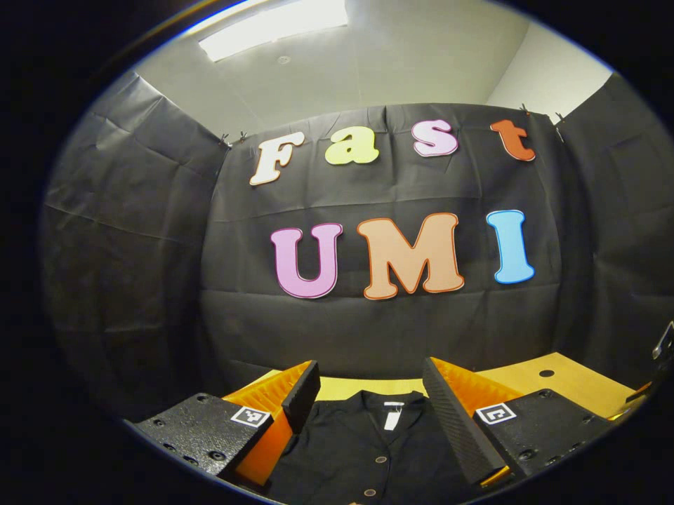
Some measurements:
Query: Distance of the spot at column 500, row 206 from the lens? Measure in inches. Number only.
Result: 24
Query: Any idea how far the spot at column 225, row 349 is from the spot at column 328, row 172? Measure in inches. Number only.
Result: 39
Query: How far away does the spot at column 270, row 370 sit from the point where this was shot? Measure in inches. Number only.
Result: 30
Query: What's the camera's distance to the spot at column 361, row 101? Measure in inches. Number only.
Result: 69
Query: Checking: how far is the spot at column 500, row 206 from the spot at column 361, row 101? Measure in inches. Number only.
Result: 78
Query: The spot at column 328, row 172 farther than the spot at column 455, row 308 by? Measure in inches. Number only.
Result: 9
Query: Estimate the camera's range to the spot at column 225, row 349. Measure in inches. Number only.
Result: 33
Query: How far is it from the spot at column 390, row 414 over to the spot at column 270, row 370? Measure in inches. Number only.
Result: 22
